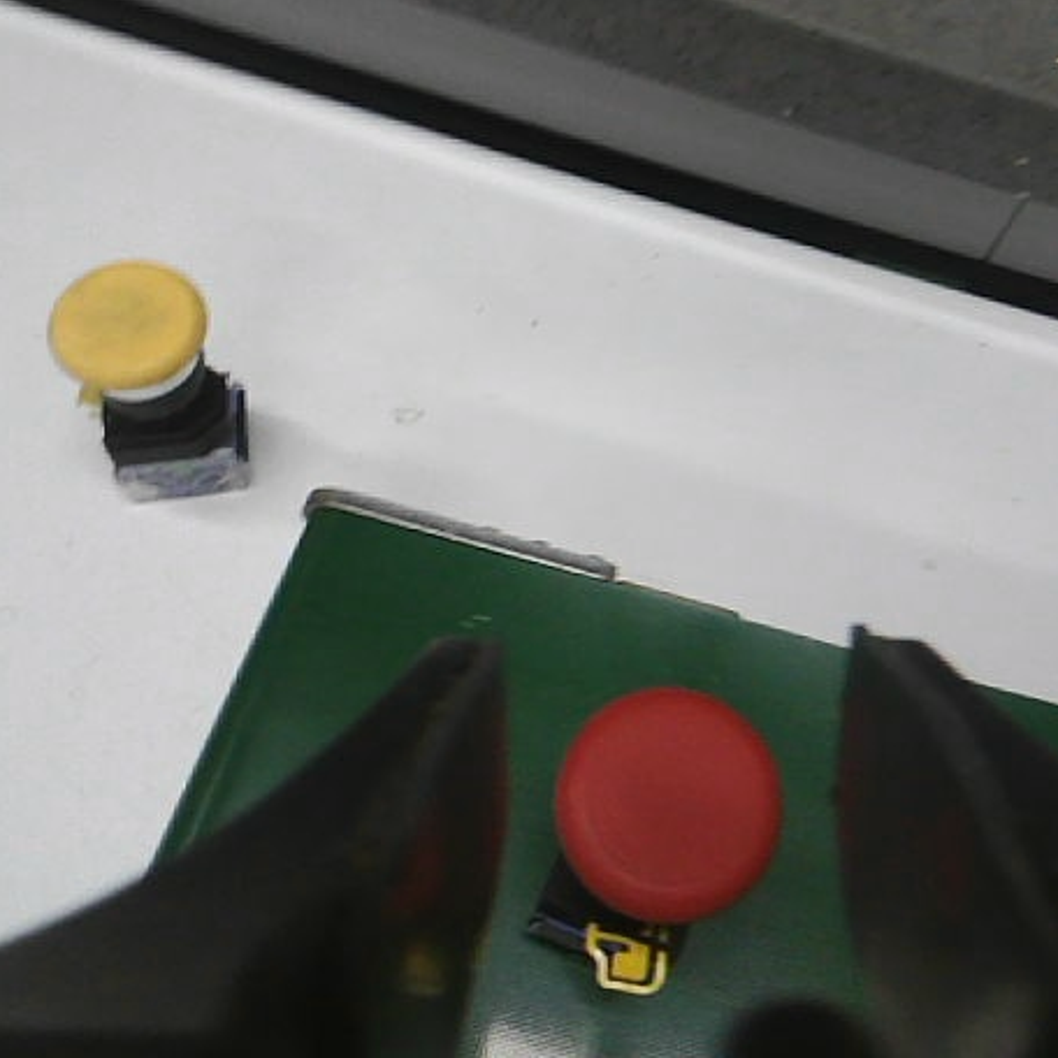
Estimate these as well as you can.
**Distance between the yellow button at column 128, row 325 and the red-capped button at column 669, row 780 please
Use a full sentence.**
Measured point to point, the yellow button at column 128, row 325 and the red-capped button at column 669, row 780 are 18.1 cm apart.

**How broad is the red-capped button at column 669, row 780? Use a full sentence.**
To grasp the red-capped button at column 669, row 780, the gripper must open about 4.5 cm.

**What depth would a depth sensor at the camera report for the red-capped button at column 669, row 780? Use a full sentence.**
The photo places the red-capped button at column 669, row 780 at a depth of 22.7 cm.

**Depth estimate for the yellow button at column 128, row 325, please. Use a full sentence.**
The depth of the yellow button at column 128, row 325 is 29.1 cm.

